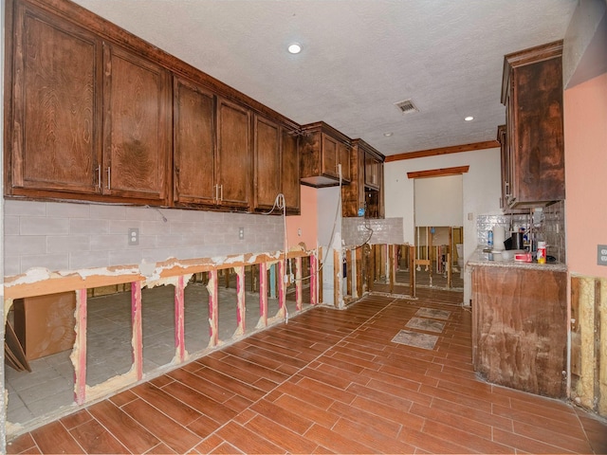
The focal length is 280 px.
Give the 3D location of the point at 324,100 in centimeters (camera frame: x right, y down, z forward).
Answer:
(23, -138, 307)

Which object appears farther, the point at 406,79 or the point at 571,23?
the point at 406,79

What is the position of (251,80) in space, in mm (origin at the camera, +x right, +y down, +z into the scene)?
(-485, -1384, 2633)

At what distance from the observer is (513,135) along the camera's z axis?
2.34m

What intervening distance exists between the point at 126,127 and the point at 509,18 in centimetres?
275

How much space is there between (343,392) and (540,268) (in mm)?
1774

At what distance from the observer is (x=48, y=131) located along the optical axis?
5.50 ft

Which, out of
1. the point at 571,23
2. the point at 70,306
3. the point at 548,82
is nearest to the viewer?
the point at 571,23

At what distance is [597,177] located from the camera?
6.11 ft

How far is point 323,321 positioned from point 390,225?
104 inches

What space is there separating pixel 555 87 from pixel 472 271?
1577 mm

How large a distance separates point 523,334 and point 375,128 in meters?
2.90

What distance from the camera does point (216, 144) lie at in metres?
2.71

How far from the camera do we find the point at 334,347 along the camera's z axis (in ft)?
9.67

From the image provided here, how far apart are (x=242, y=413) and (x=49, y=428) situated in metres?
1.17

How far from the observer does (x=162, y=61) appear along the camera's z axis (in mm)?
2244

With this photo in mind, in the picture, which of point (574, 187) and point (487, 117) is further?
point (487, 117)

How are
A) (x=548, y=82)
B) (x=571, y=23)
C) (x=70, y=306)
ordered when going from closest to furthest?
(x=571, y=23) < (x=548, y=82) < (x=70, y=306)

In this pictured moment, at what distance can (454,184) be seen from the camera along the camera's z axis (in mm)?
7172

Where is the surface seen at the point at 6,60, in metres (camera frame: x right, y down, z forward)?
(-1.62, -0.91, 1.52)

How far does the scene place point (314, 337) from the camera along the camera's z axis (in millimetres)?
3201

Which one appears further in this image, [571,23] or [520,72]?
[520,72]

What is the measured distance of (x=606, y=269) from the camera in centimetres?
182
